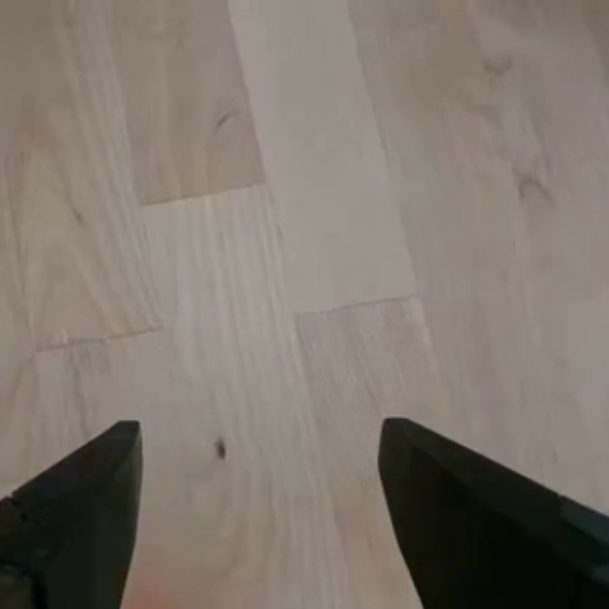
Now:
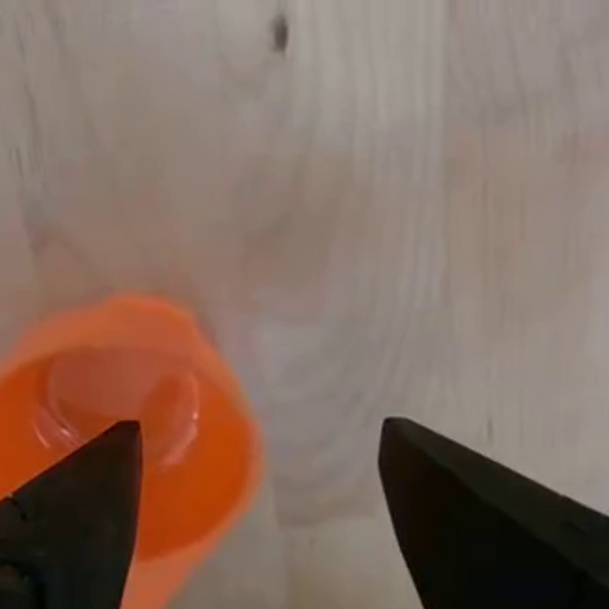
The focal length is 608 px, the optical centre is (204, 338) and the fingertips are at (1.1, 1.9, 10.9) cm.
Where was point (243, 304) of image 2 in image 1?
out of view
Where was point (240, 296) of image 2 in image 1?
out of view
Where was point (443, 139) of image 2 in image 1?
[333, 506]
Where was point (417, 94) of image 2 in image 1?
[310, 479]
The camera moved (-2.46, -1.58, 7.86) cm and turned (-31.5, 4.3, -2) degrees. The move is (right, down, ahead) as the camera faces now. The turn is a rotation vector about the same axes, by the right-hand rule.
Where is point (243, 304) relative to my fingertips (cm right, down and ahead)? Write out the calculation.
Same point in image 1: out of view, so can't triangulate
Depth ≈ 14.3 cm
Right of the camera = (x - centre x) · depth / focal length = (243 - 204) · 14.3 / 608 = 0.9 cm
Down from the camera = (y - centre y) · depth / focal length = (304 - 338) · 14.3 / 608 = -0.8 cm
From the fingertips = (right, down, depth) - fingertips = (0.9, -0.8, 14.3) - (1.1, 1.9, 10.9) = (-0.2, -2.7, 3.4) cm
Is that point where the fingertips would close? no
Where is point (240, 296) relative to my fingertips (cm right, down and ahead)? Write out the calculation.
Same point in image 1: out of view, so can't triangulate
Depth ≈ 14.2 cm
Right of the camera = (x - centre x) · depth / focal length = (240 - 204) · 14.2 / 608 = 0.8 cm
Down from the camera = (y - centre y) · depth / focal length = (296 - 338) · 14.2 / 608 = -1.0 cm
From the fingertips = (right, down, depth) - fingertips = (0.8, -1.0, 14.2) - (1.1, 1.9, 10.9) = (-0.3, -2.9, 3.3) cm
Is that point where the fingertips would close? no
